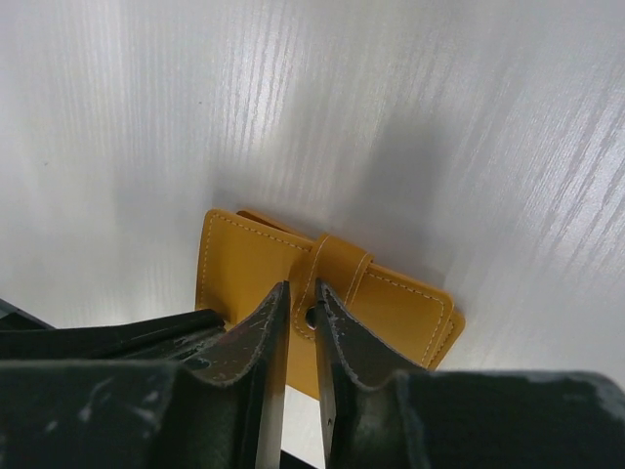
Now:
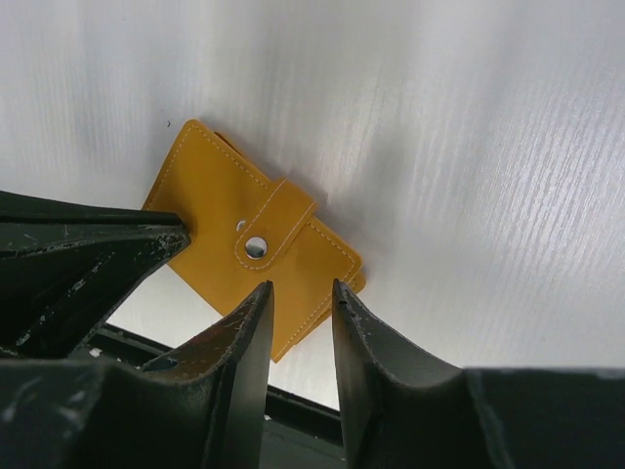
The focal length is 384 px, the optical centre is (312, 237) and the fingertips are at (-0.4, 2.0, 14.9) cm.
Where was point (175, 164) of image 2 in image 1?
[209, 261]
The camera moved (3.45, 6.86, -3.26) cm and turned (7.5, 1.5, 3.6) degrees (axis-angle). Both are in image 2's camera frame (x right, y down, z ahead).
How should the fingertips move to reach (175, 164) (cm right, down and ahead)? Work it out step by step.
Same point in image 1: (209, 261)
Lens distortion: small
With the camera's turn undone = (209, 261) rotated by (-7.5, -1.5, -3.6) degrees = (200, 319)
Disparity in y = 319 - 164 = 155 px
Pixels from centre = 319 - 237 = 82 px
Depth = (focal length * move down - pixels from centre * move ahead) / disparity = (384 * 6.86 - 82 * (-3.26)) / 155 = (2634.24 - (-267.32)) / 155 = 2901.56 / 155 = 18.7 cm
Right of the camera = (x - centre x) * depth / focal length = (175 - 312) * 18.7 / 384 = -6.7 cm
Down from the camera = (y - centre y) * depth / focal length = (164 - 237) * 18.7 / 384 = -3.6 cm
Offset = (right, down, depth) - fingertips = (-6.7, -3.6, 18.7) - (-0.4, 2.0, 14.9) = (-6.3, -5.6, 3.8) cm
Between the fingers? no
